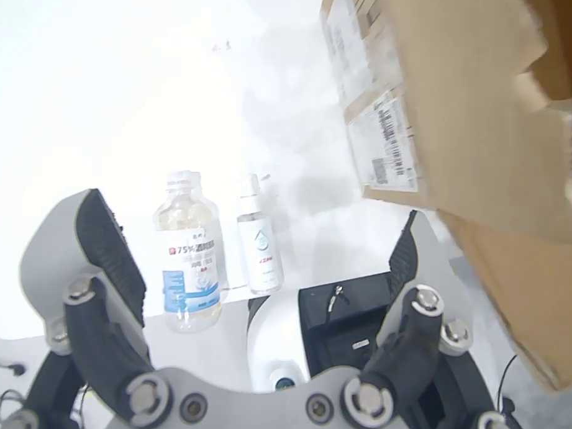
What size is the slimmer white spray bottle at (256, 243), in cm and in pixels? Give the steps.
Real size: about 13.2 cm
Opposite edges: (241, 183), (270, 293)
Size in the image = sqrt((270 - 241)^2 + (293 - 183)^2) = 114 px
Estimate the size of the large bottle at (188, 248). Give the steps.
Real size: about 18.7 cm
Opposite edges: (180, 171), (198, 331)
Size in the image = sqrt((198 - 180)^2 + (331 - 171)^2) = 161 px
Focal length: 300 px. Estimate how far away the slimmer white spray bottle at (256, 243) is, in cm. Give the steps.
Depth = focal length * real size / size in the image = 300 * 13.2 / 114 = 34.7 cm
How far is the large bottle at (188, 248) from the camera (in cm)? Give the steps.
Depth = focal length * real size / size in the image = 300 * 18.7 / 161 = 34.8 cm
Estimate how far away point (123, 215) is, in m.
0.376
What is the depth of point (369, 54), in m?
0.236
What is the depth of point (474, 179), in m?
0.147
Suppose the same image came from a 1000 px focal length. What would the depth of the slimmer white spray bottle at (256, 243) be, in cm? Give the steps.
Depth = focal length * real size / size in the image = 1000 * 13.2 / 114 = 115.8 cm
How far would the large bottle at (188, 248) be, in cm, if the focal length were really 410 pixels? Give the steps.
Depth = focal length * real size / size in the image = 410 * 18.7 / 161 = 47.6 cm
